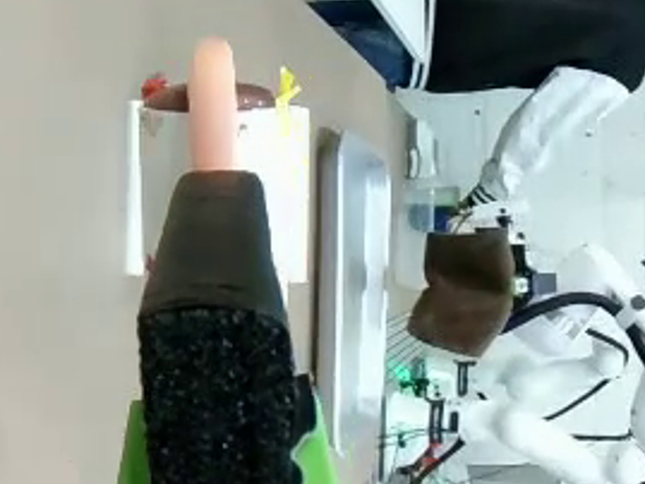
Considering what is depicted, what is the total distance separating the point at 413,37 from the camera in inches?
63.71

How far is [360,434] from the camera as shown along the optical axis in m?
1.148

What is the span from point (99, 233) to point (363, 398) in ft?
2.420

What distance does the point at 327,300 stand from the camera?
2.987 feet

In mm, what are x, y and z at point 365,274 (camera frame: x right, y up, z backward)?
(58, -43, -1153)

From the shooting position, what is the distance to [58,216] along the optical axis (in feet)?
1.376

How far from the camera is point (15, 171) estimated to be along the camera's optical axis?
0.381m

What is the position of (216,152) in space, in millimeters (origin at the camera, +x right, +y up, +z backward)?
(-21, 18, -173)

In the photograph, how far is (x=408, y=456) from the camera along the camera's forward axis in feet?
7.818

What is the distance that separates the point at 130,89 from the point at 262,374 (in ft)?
1.362

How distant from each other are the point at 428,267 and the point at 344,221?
0.398 feet

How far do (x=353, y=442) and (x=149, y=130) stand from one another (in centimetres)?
69.8

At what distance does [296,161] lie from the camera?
53.8 cm

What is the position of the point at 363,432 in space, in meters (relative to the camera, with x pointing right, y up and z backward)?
(0.059, -0.253, -1.147)

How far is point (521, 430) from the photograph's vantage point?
2.319 metres

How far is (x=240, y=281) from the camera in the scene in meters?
0.115
